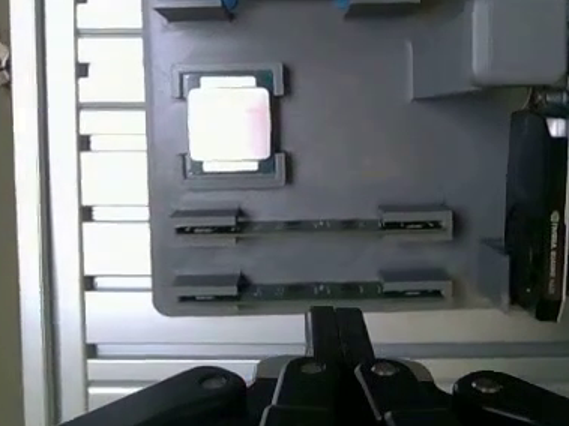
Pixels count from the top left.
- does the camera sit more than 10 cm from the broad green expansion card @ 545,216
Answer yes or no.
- yes
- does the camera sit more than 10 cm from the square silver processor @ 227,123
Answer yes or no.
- yes
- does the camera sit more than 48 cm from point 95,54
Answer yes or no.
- no
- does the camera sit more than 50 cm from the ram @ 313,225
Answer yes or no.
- no
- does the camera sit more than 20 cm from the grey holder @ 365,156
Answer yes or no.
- yes
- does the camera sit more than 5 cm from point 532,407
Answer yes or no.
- yes
